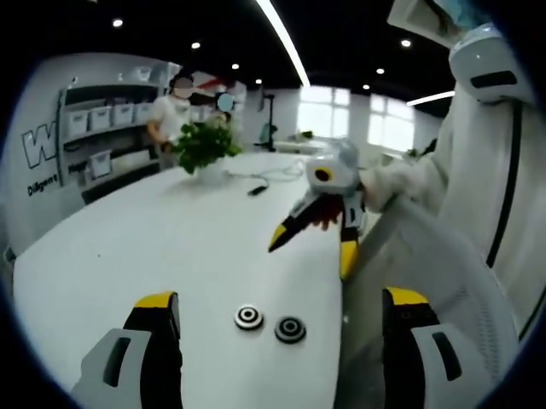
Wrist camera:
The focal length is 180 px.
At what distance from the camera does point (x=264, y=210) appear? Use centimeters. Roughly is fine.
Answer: 61 cm
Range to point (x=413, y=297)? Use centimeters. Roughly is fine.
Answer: 8 cm
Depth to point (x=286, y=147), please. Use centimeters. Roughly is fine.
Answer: 330 cm
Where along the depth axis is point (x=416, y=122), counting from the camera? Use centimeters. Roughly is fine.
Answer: 348 cm
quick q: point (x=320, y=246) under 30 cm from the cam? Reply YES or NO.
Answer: NO
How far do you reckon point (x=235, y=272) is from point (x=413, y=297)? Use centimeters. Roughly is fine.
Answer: 32 cm
